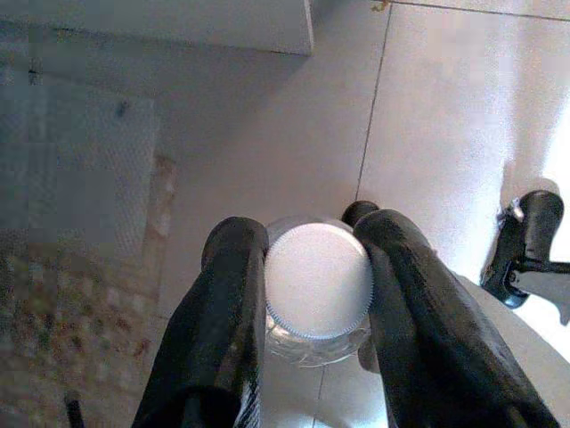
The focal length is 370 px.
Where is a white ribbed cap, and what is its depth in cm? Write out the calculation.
Pixel: (317, 265)
Edge pixels: (318, 223), (318, 338)
Apparent size = 338 − 223 = 115 px
True size ≈ 2.9 cm
Depth = focal length × true size / apparent size = 370 × 2.9 / 115 = 9.3 cm
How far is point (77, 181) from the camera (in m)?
0.65
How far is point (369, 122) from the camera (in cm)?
57.7
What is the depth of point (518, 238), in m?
0.56
